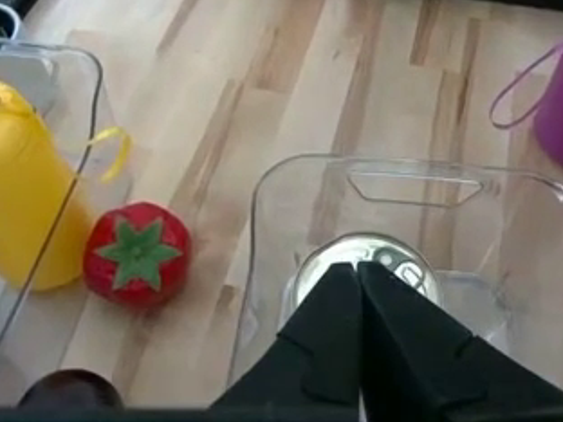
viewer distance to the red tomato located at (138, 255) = 13 inches
